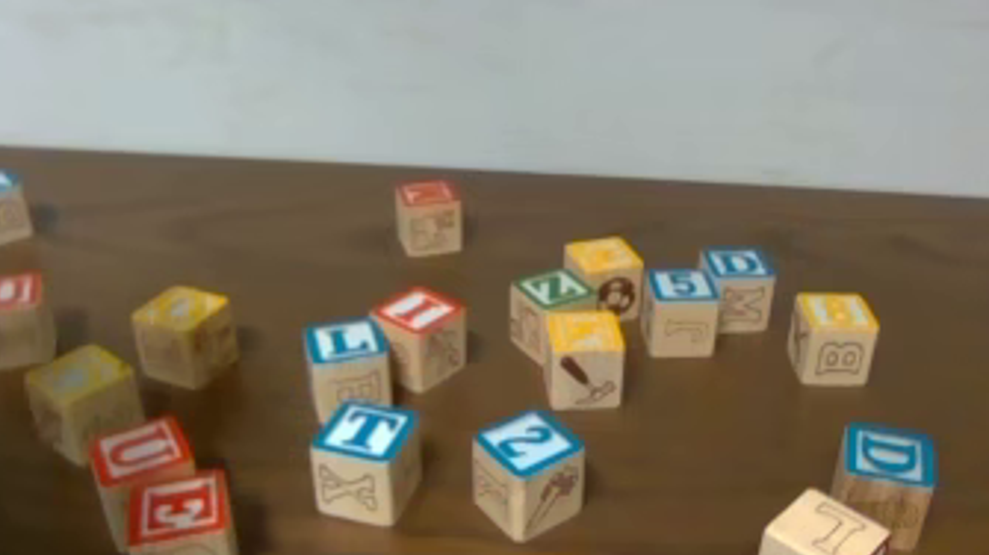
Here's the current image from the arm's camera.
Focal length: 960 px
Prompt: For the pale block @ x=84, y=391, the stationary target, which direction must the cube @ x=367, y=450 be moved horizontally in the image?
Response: Left.

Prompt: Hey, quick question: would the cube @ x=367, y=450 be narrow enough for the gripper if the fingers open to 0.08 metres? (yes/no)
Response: Yes.

